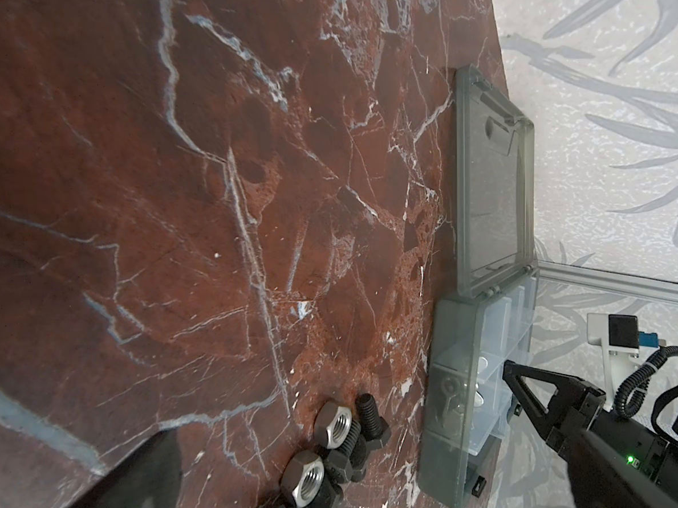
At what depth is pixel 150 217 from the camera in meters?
0.146

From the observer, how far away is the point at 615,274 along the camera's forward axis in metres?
0.817

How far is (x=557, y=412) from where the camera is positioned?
1.225 ft

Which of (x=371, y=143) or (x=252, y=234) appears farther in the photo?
(x=371, y=143)

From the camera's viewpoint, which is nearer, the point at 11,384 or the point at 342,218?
the point at 11,384

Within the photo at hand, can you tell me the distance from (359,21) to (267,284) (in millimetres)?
151

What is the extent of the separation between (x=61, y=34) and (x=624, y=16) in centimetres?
50.0

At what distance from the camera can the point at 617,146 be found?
0.523 meters

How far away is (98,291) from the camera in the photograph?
0.137 meters

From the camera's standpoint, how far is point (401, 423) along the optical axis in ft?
1.155

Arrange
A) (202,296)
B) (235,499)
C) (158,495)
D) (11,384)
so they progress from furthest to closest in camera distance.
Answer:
(235,499) > (202,296) > (11,384) > (158,495)

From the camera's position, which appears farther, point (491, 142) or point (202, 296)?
point (491, 142)

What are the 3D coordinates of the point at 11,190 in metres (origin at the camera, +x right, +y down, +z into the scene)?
(-0.090, -0.017, 0.115)

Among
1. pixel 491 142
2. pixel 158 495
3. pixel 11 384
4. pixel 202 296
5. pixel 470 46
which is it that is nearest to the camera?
pixel 158 495

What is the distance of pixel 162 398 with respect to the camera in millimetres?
162

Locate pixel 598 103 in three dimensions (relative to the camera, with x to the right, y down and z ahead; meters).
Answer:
(0.353, -0.191, 0.477)

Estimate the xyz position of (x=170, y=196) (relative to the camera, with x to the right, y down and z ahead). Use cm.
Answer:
(-6.2, -2.1, 15.0)

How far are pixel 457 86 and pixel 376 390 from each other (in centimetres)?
25.3

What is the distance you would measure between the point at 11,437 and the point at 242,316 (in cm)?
8.3

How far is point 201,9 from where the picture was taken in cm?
14.7

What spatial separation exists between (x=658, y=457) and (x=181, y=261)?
16.16 inches

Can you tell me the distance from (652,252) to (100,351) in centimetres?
90.0

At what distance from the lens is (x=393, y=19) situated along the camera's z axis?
0.247 meters
